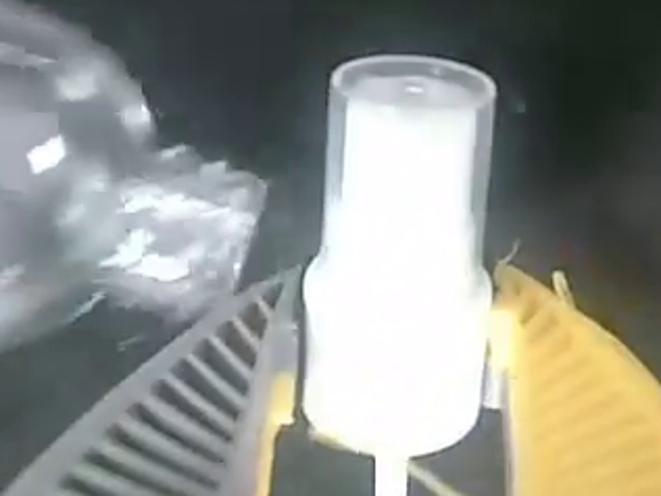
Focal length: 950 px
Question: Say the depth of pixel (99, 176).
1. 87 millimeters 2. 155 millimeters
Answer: 2

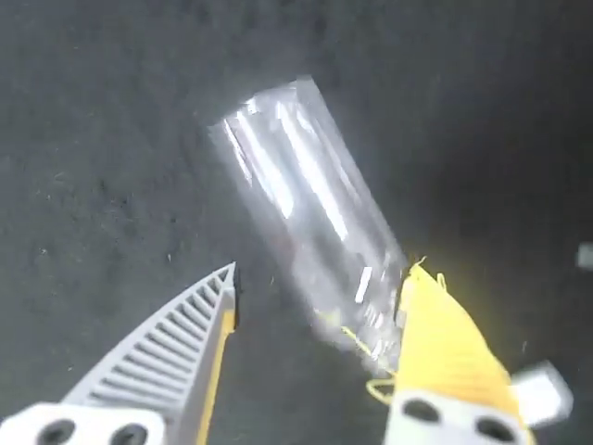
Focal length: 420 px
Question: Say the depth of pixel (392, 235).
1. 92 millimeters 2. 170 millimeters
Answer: 2

